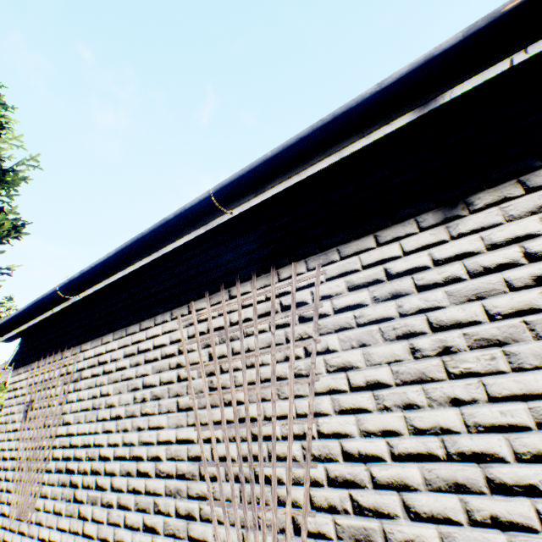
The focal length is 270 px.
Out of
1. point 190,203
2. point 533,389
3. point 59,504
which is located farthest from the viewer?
point 59,504

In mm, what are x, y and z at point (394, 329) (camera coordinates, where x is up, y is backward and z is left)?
(-340, -1567, -713)

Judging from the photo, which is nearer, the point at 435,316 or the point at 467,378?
the point at 467,378

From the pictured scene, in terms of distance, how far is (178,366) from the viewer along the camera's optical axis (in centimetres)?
246

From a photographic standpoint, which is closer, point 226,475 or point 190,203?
point 226,475

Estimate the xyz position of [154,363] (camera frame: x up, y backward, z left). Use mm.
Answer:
(-906, -2646, 1137)

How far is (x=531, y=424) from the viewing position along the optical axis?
3.83 feet

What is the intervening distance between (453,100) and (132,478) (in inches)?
147

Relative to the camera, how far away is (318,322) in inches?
72.3

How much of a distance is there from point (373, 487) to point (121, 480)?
7.44 ft

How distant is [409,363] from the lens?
1478 mm

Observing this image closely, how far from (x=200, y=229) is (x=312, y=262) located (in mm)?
1203

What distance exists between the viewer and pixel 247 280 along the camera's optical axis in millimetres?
2295

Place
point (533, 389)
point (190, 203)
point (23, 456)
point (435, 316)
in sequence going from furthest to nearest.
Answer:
point (23, 456) → point (190, 203) → point (435, 316) → point (533, 389)

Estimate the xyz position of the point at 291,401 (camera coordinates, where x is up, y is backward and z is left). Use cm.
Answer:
(-84, -175, -13)

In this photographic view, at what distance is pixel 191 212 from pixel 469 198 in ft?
6.48

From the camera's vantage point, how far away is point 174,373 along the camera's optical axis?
245 cm

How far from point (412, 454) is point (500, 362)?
2.04ft

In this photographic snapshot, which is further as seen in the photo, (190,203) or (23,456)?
(23,456)

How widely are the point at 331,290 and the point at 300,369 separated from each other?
57 centimetres

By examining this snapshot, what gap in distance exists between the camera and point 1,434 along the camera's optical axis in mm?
4129

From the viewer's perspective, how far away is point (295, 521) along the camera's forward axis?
156 cm

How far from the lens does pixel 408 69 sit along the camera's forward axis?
59.6 inches
